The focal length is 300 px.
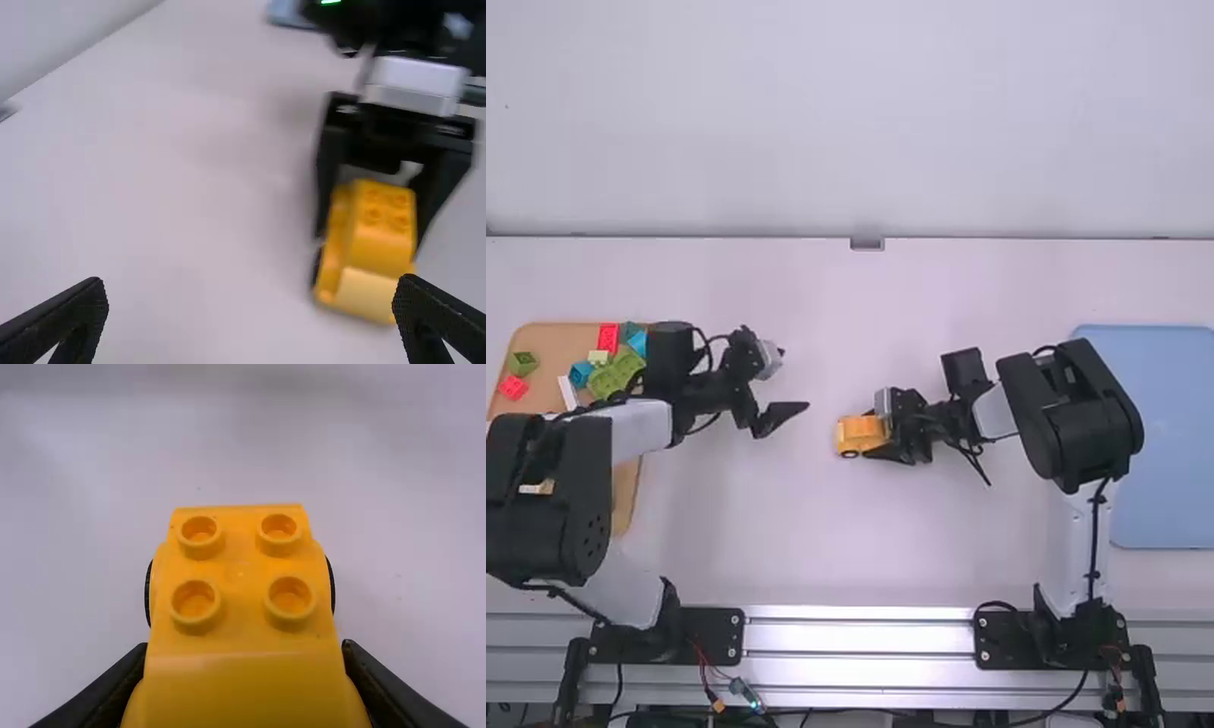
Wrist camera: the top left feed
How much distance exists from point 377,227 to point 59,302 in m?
0.159

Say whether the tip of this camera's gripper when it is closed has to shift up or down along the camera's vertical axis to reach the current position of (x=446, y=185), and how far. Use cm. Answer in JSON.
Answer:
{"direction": "up", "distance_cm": 3.4}

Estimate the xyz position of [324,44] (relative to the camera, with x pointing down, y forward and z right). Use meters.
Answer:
(-0.208, 0.435, 0.111)

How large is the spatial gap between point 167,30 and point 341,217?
1.373ft

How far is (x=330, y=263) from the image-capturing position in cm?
18.7

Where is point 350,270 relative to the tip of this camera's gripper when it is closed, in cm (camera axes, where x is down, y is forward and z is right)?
(1.6, 7.9, 5.9)

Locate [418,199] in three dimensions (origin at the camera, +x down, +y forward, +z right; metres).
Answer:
(0.010, 0.207, 0.118)

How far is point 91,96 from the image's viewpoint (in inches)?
13.76

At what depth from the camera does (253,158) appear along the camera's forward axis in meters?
0.285

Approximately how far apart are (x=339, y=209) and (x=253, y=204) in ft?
0.236

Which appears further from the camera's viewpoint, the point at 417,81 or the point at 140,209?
the point at 140,209

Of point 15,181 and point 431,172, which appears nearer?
point 431,172

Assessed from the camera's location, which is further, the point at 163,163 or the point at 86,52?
the point at 86,52

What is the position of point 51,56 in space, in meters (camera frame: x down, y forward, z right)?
(-0.175, 0.400, -0.270)

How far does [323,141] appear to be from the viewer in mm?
204

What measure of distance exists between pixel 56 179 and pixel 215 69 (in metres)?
0.231

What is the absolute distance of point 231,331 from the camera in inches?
7.34

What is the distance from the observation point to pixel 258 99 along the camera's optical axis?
345 mm

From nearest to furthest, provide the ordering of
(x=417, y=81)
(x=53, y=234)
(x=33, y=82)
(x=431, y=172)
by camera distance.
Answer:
(x=417, y=81)
(x=431, y=172)
(x=53, y=234)
(x=33, y=82)

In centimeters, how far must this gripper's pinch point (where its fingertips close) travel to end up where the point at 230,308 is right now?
11.2

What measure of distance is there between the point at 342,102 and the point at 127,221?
0.190m

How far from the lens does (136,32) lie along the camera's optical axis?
0.461 m

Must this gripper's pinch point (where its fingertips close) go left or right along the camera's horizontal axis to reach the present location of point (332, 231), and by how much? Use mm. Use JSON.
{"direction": "right", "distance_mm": 56}

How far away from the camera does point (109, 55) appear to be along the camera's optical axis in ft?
1.357

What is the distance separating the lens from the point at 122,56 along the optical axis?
412mm

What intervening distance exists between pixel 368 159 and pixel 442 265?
0.096m

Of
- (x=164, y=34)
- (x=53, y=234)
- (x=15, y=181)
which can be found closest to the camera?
(x=53, y=234)
